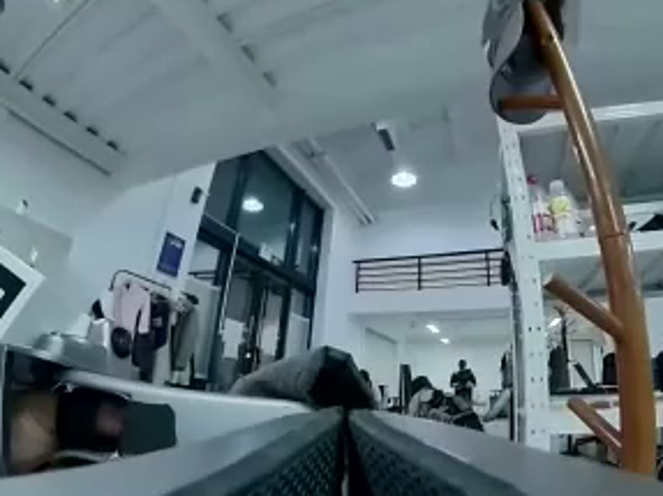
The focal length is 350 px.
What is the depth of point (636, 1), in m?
1.313
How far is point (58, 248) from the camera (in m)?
2.134
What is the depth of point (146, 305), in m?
2.817
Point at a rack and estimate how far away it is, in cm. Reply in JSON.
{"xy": [622, 282], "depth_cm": 27.3}
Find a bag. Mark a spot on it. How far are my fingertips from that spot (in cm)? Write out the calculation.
Where the fingertips would meet: pixel (323, 403), depth ≈ 10.7 cm
Bag: pixel (303, 381), depth ≈ 14.6 cm
Forward = object depth - fingertip depth = 14.6 - 10.7 = 3.9 cm
Right of the fingertips ≈ -1.1 cm
Down from the fingertips ≈ 0.9 cm
Total distance = √(forward² + right² + down²) = √(3.9² + (-1.1)² + 0.9²) = 4.2 cm
